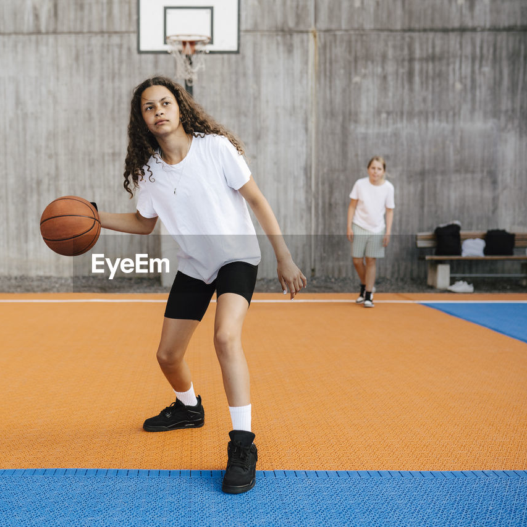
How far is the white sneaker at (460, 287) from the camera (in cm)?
850.0
